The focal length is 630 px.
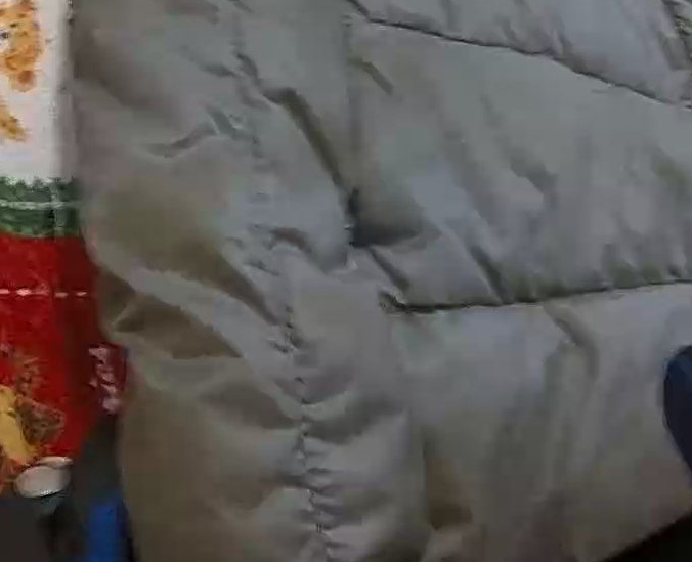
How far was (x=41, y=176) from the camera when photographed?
117mm

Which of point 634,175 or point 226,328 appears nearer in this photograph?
point 226,328

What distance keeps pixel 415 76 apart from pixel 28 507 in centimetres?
12.6

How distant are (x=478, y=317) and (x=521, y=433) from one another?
2.7 cm

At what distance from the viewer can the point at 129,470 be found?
0.09m

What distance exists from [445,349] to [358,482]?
3.8cm

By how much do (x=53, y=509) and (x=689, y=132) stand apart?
0.729 feet

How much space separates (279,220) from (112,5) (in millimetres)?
60

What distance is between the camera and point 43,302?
11.2 centimetres

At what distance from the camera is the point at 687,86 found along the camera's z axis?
0.698 ft

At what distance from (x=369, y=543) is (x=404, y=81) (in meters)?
0.10

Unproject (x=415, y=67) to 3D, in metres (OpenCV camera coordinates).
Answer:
(0.017, -0.053, 0.150)

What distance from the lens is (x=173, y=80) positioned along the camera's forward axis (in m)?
0.11

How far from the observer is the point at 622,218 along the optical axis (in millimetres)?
166

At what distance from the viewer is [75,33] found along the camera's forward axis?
119 mm

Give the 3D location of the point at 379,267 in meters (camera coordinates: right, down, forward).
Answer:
(0.007, -0.003, 0.128)

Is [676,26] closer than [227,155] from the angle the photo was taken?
No

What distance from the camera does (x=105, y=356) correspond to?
0.12 meters

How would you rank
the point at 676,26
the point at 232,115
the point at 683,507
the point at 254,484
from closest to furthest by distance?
the point at 254,484 → the point at 232,115 → the point at 683,507 → the point at 676,26

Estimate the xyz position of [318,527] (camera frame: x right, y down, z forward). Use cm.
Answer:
(-0.5, 3.9, 9.4)

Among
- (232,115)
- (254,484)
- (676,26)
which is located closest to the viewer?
(254,484)

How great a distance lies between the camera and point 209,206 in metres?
0.10

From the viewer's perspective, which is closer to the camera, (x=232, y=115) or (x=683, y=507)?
(x=232, y=115)
